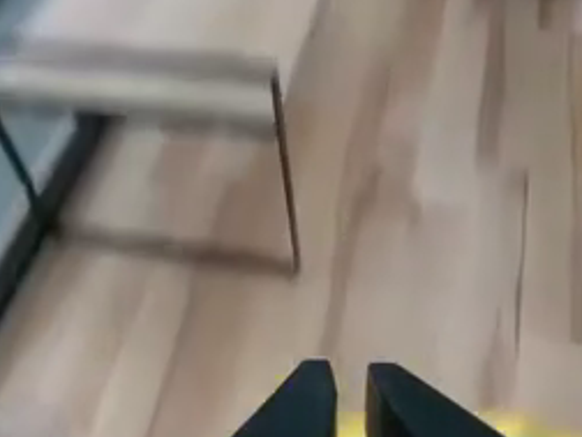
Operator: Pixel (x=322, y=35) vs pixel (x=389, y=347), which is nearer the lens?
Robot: Pixel (x=389, y=347)
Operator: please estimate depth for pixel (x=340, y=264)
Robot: 53.4 cm
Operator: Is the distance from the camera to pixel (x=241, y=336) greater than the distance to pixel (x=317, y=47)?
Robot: No
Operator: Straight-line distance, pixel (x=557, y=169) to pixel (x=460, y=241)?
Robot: 10.2 cm
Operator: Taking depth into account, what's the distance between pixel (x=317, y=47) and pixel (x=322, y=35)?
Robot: 1.8 cm
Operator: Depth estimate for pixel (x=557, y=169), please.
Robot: 56.9 cm
